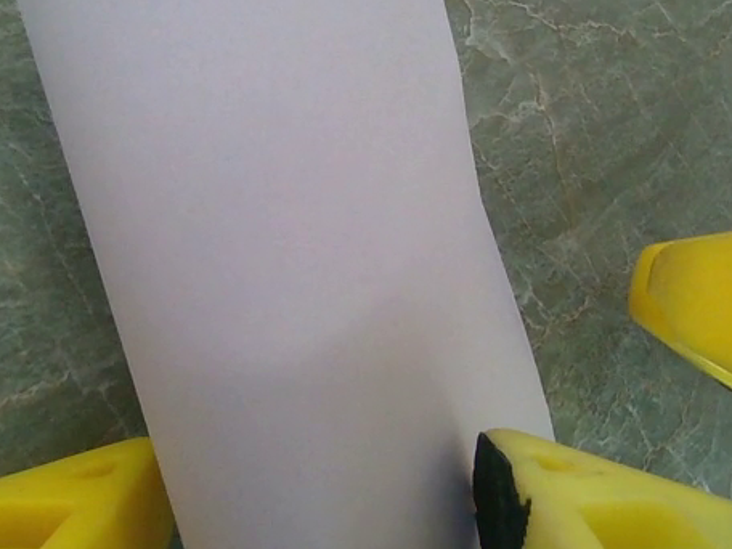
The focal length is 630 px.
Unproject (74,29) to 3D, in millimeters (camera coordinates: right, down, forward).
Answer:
(-33, -28, 67)

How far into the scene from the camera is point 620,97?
0.178 metres

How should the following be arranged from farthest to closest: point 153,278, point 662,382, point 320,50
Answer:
1. point 662,382
2. point 320,50
3. point 153,278

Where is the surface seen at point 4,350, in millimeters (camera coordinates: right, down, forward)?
(-53, 11, 90)

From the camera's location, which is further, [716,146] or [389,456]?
[716,146]

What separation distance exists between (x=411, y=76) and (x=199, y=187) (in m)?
0.058

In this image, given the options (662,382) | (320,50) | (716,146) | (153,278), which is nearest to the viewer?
(153,278)

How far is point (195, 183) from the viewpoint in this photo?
0.229 feet

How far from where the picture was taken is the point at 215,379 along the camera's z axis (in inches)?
2.69

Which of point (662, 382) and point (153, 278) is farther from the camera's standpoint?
point (662, 382)

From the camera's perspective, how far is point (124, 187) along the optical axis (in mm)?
68

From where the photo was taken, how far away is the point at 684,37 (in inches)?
7.90

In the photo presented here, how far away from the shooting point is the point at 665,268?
4.33 inches

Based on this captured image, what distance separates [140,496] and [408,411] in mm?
37

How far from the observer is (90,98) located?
6.8 centimetres

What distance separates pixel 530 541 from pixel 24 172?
0.287ft

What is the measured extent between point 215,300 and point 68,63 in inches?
1.26

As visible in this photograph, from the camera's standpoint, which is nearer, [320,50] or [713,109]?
[320,50]

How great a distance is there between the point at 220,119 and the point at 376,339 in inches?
1.40

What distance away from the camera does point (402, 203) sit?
0.335 ft

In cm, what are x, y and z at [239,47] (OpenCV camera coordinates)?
(-1.6, -2.8, 7.6)

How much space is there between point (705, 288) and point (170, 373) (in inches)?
3.29

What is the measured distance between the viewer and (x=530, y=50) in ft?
0.531
